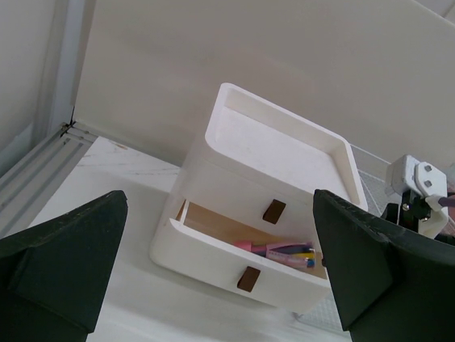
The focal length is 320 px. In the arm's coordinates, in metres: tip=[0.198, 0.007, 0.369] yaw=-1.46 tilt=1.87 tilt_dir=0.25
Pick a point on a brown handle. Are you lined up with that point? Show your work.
Brown handle: pixel (246, 283)
Spot straight below the gripper: below the image
Offset right in the image ≈ 0.144 m
Offset up in the image ≈ 0.163 m
Image right, in the arm's axes = (cos(yaw), sin(yaw)) = (cos(-1.46), sin(-1.46)) = (0.111, -0.994)
Image up, in the arm's axes = (-sin(yaw), cos(yaw)) = (0.994, 0.111)
Move = offset right × image right + offset up × image up = 0.144 × (0.111, -0.994) + 0.163 × (0.994, 0.111) = (0.178, -0.125) m
Target = tip + move = (0.198, 0.007) + (0.178, -0.125) = (0.376, -0.118) m
Length of the move = √(0.178² + (-0.125)²) = 0.218 m
Lined up (within 0.02 m)? 0.218 ≥ 0.02, so no
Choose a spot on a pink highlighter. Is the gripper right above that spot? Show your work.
Pink highlighter: pixel (285, 254)
Spot straight below the gripper: below the image
Offset right in the image ≈ 0.190 m
Offset up in the image ≈ 0.198 m
Image right, in the arm's axes = (cos(yaw), sin(yaw)) = (cos(-1.46), sin(-1.46)) = (0.111, -0.994)
Image up, in the arm's axes = (-sin(yaw), cos(yaw)) = (0.994, 0.111)
Move = offset right × image right + offset up × image up = 0.190 × (0.111, -0.994) + 0.198 × (0.994, 0.111) = (0.218, -0.167) m
Target = tip + move = (0.198, 0.007) + (0.218, -0.167) = (0.416, -0.160) m
Length of the move = √(0.218² + (-0.167)²) = 0.275 m
Lined up (within 0.02 m)? 0.275 ≥ 0.02, so no
